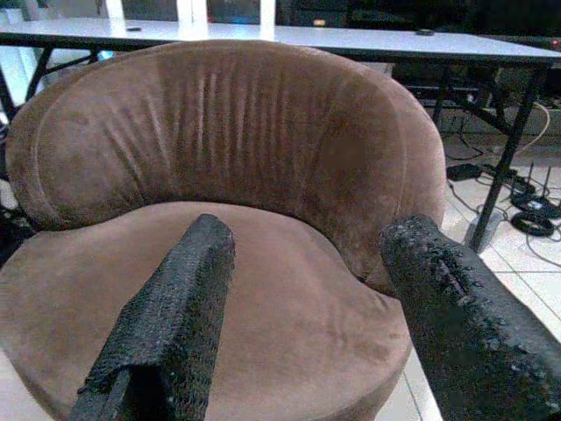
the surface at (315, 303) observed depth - 0.592 m
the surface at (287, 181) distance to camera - 0.822 m
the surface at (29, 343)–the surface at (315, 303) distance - 0.434 m
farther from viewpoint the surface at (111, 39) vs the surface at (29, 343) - The surface at (111, 39)
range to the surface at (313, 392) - 0.489 m
